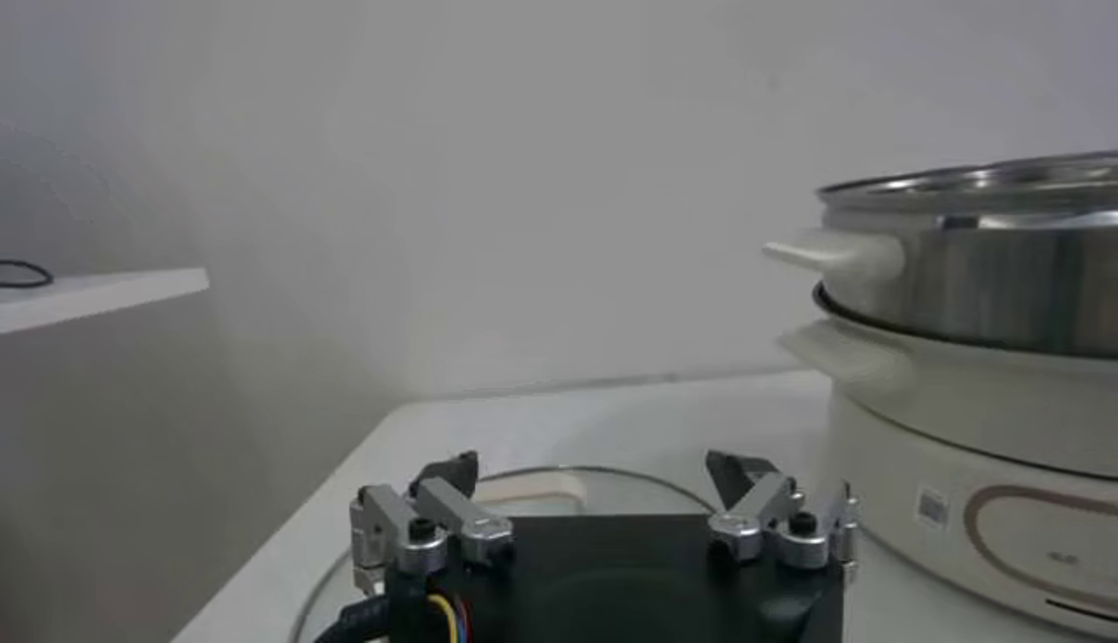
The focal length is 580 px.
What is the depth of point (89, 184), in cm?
69.4
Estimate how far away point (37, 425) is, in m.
0.785
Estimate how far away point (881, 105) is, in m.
0.611
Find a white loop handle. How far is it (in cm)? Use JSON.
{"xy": [848, 255], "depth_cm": 30.5}
